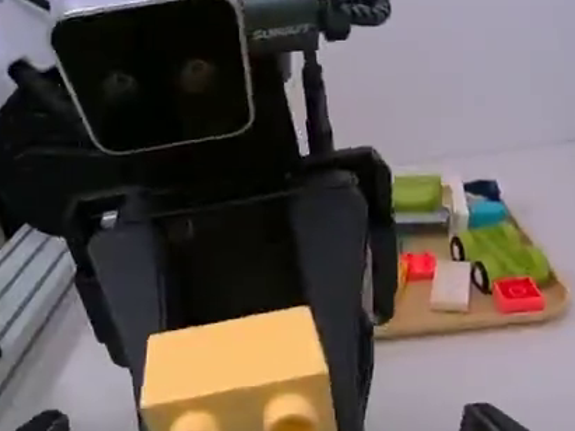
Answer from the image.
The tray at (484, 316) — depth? 46.6 cm.
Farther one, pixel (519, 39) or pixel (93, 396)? Pixel (519, 39).
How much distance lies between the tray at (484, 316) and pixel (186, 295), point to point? 36.2 cm.
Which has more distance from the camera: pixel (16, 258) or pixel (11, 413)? Pixel (16, 258).
